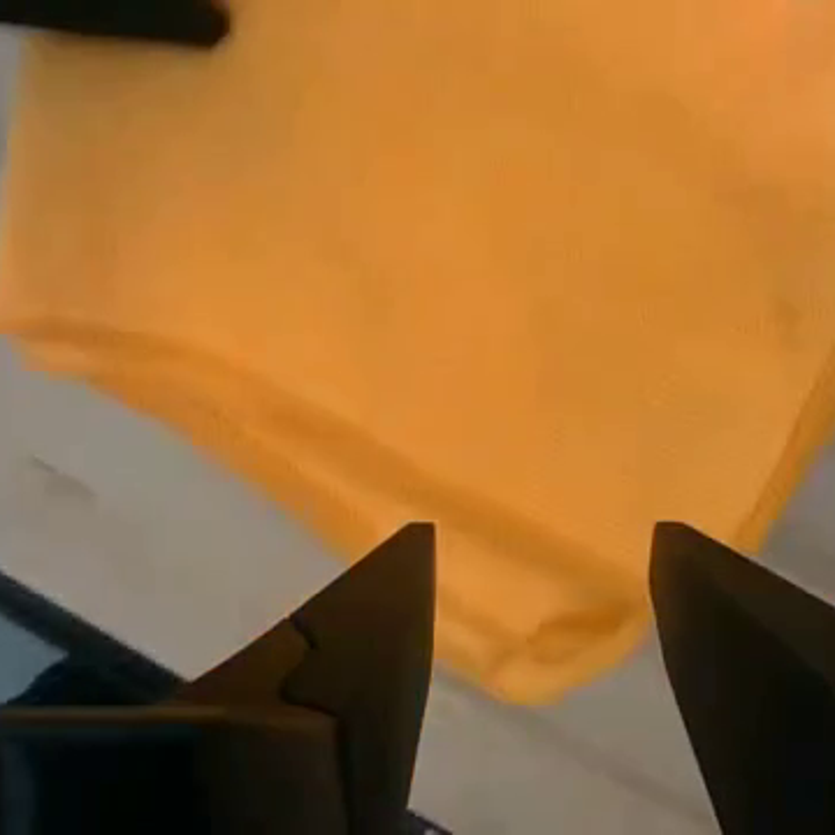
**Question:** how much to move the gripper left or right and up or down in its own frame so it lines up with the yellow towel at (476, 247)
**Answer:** Left by 1.3 centimeters, up by 3.1 centimeters.

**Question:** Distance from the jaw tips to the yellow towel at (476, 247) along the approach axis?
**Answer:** 9.5 centimeters.

